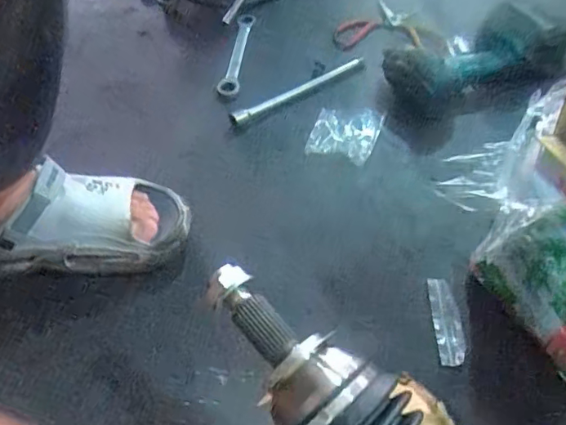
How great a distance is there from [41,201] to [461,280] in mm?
457

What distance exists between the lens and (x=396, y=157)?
702 millimetres

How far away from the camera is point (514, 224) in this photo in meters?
0.424

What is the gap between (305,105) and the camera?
77.3cm

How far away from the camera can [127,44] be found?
94.0 cm

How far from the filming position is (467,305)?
572 millimetres

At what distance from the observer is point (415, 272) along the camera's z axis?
60.2cm

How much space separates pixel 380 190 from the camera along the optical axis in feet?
2.185

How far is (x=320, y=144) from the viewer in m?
0.720

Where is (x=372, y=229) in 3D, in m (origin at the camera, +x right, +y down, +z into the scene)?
(0.107, 0.020, 0.639)

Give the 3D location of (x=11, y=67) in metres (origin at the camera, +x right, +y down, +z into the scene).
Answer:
(-0.240, -0.128, 0.469)

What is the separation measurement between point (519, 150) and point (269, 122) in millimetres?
370

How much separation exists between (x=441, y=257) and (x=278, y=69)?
0.556 m

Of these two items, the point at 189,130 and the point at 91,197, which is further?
the point at 189,130

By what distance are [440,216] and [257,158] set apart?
0.266m

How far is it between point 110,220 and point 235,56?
1.439ft

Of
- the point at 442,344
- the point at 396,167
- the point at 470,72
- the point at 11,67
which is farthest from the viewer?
the point at 470,72

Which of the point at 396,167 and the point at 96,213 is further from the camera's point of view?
the point at 396,167

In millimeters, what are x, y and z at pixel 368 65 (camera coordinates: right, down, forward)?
(130, -223, 809)

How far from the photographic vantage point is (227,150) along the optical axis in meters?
0.770

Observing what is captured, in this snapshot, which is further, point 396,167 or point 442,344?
point 396,167

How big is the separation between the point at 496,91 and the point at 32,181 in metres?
0.604

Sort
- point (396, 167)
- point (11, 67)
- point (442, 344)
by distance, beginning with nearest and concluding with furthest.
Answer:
point (11, 67) → point (442, 344) → point (396, 167)
